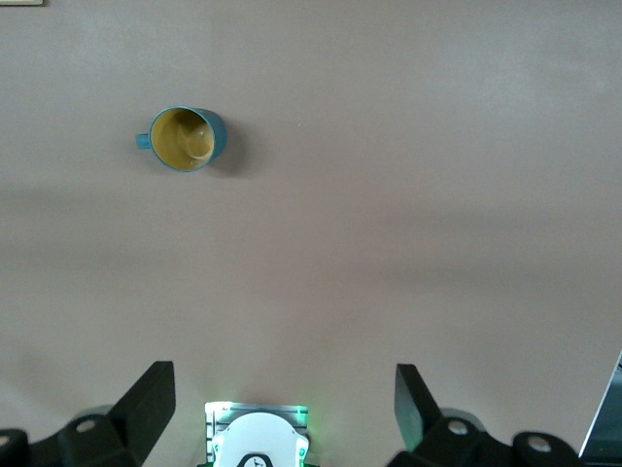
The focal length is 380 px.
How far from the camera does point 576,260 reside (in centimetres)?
63.4

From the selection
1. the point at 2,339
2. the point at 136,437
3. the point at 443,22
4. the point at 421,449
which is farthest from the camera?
the point at 2,339

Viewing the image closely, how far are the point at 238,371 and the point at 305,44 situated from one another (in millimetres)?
561

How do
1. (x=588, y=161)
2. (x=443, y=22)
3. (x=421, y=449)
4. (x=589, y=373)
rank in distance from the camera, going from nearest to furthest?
1. (x=421, y=449)
2. (x=443, y=22)
3. (x=588, y=161)
4. (x=589, y=373)

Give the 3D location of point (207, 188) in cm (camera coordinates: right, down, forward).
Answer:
(-16.5, -7.3, 58.5)

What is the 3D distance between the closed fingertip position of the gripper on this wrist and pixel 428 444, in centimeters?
7.7

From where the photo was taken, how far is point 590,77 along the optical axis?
54.1 centimetres

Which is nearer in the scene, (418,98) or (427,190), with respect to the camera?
(418,98)

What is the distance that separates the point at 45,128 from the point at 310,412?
66.1 centimetres

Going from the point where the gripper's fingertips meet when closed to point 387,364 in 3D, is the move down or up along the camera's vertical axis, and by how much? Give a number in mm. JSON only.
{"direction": "down", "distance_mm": 180}

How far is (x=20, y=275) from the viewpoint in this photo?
62.5 cm

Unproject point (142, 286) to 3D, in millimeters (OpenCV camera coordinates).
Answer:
(-290, 87, 636)

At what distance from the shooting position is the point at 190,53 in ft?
1.715

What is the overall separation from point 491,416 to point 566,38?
0.674 metres

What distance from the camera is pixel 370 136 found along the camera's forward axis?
1.847 feet

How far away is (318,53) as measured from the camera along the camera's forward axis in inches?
20.68

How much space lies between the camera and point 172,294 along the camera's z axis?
2.106ft

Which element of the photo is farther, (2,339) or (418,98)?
(2,339)

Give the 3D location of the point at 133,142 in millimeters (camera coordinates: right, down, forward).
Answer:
(-270, -139, 561)

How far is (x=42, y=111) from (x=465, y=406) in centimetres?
88.4

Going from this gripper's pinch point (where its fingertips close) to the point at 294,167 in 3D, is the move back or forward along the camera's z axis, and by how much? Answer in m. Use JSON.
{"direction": "forward", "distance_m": 0.413}

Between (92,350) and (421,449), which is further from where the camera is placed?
(92,350)

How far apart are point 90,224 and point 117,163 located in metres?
0.112

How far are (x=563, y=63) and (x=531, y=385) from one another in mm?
570

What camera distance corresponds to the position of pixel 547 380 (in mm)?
715

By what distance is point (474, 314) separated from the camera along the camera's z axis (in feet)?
2.180

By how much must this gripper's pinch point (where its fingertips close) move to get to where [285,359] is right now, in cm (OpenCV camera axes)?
(-4.1, 16.8, 52.5)
